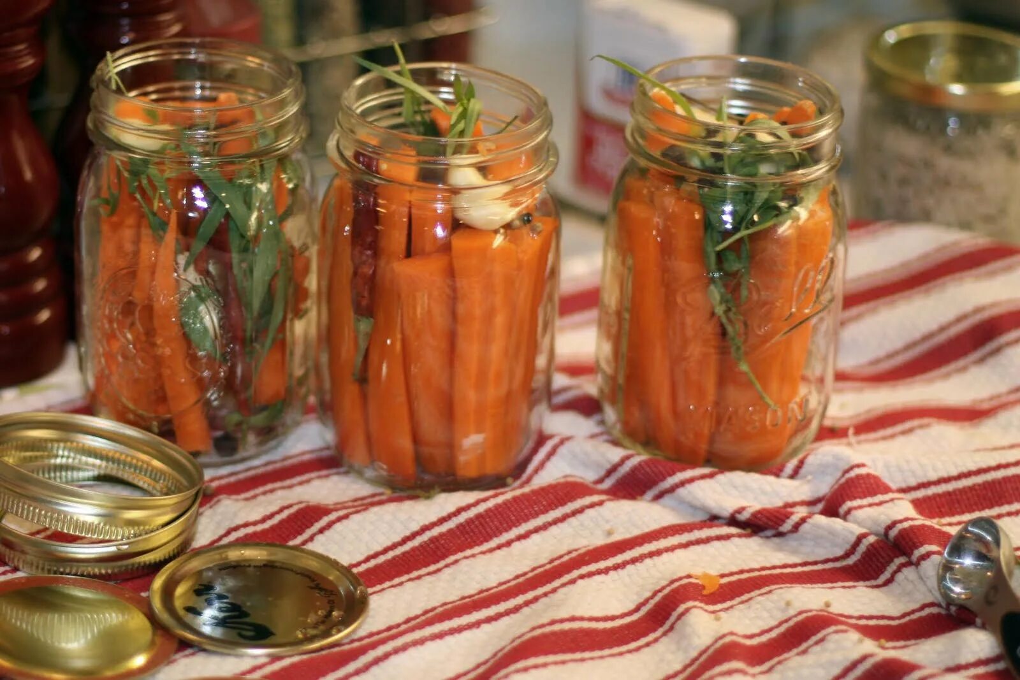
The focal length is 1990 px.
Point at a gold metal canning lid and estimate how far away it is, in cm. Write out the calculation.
Location: (257, 598)
Edge pixels: (149, 596), (367, 603)
Size in the image = sqrt((367 - 149)^2 + (603 - 596)^2) = 218 px
Actual size: about 6.5 cm
Depth = focal length * actual size / size in the image = 1990 * 6.5 / 218 = 59.3 cm
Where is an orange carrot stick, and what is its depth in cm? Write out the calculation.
Location: (390, 343)
Edge pixels: (390, 185), (390, 474)
Size in the image = 474 - 185 = 289 px
Actual size: about 9.2 cm
Depth = focal length * actual size / size in the image = 1990 * 9.2 / 289 = 63.3 cm
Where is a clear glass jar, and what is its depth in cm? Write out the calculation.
Location: (199, 246)
Edge pixels: (193, 42), (205, 461)
Size in the image = sqrt((205 - 193)^2 + (461 - 42)^2) = 419 px
Actual size: about 13.5 cm
Depth = focal length * actual size / size in the image = 1990 * 13.5 / 419 = 64.1 cm
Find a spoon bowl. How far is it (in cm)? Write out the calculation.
Location: (974, 561)
Edge pixels: (948, 601), (998, 525)
Size in the image = sqrt((998 - 948)^2 + (601 - 525)^2) = 91 px
Actual size: about 2.7 cm
Depth = focal length * actual size / size in the image = 1990 * 2.7 / 91 = 59.0 cm
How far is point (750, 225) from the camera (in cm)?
62.5
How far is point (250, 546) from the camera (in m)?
0.607
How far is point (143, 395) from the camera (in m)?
0.652
